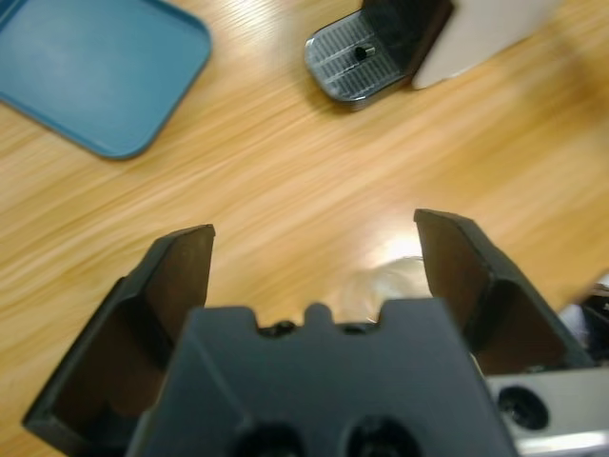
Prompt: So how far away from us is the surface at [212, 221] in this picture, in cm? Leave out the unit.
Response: 26.9

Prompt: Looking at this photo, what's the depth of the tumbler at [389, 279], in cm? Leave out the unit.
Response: 27.5

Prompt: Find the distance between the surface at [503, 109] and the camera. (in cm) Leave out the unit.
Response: 30.4

